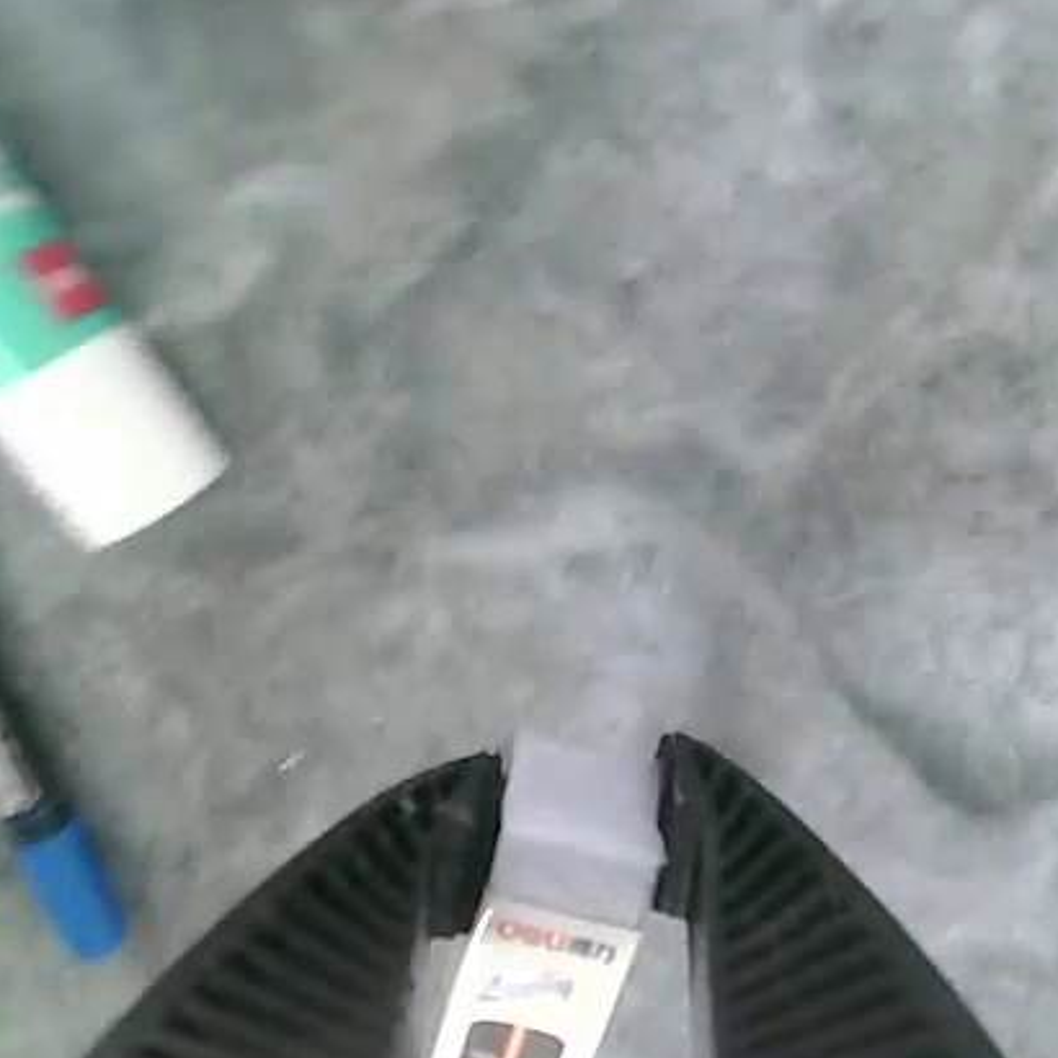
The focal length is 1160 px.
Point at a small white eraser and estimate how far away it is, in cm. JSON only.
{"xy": [579, 850], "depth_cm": 12.1}
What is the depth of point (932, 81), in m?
0.137
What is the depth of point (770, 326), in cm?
15.0
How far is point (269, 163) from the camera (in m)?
0.141
